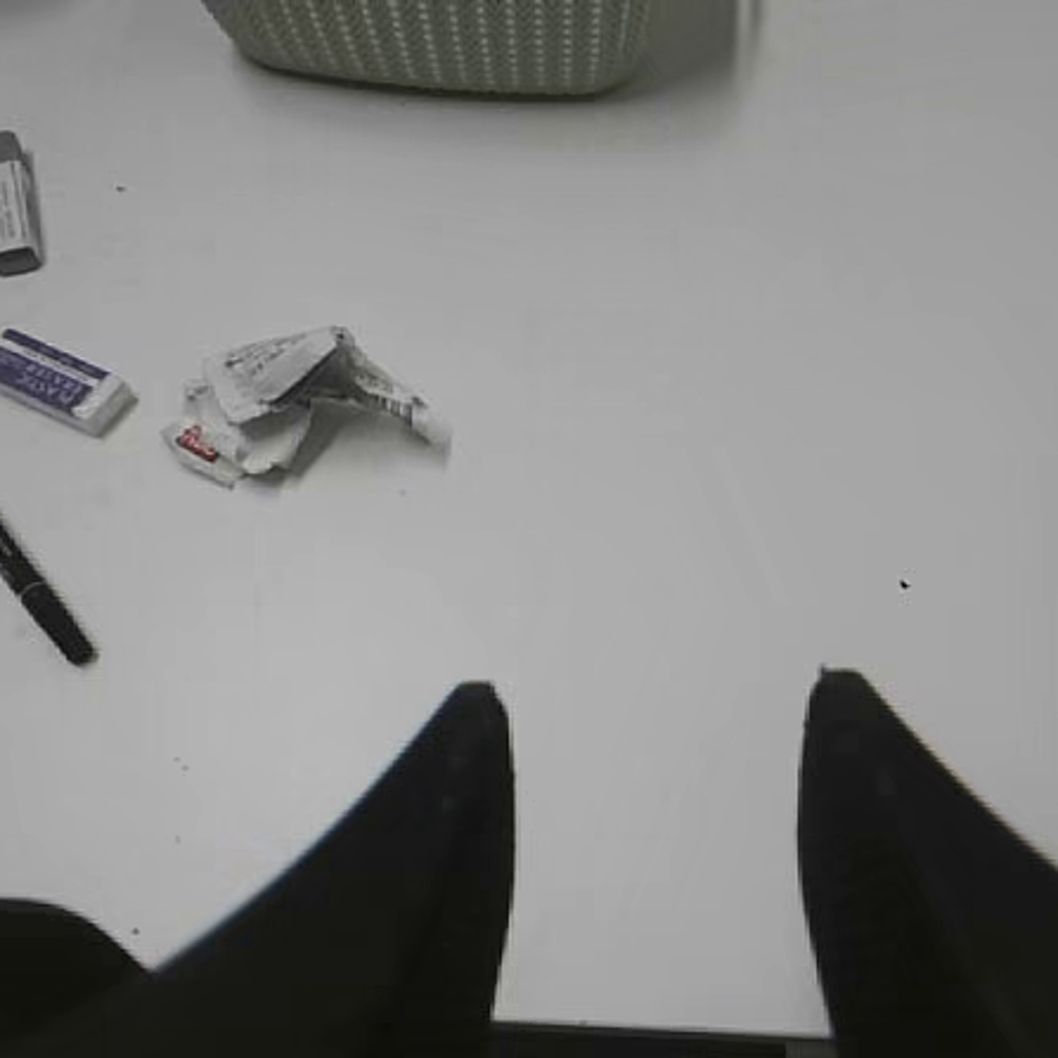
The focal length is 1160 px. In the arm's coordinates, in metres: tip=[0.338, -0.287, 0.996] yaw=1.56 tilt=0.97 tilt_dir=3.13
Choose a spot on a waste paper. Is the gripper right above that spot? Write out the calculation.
Waste paper: pixel (294, 403)
Going straight down, the gripper lands at: (660, 1046)
Error right in the picture: about -0.113 m
Error up in the picture: about 0.185 m
Picture right, in the arm's axes = (cos(yaw), sin(yaw)) = (cos(1.56), sin(1.56)) = (0.011, 1.000)
Picture up, in the arm's axes = (-sin(yaw), cos(yaw)) = (-1.000, 0.011)
Move = error right * picture right + error up * picture up = -0.113 * (0.011, 1.000) + 0.185 * (-1.000, 0.011) = (-0.186, -0.111) m
Goal = tip + move = (0.338, -0.287) + (-0.186, -0.111) = (0.152, -0.398) m
Length of the move = sqrt((-0.186)^2 + (-0.111)^2) = 0.217 m
Lined up (within 0.02 m)? 0.217 >= 0.02, so no
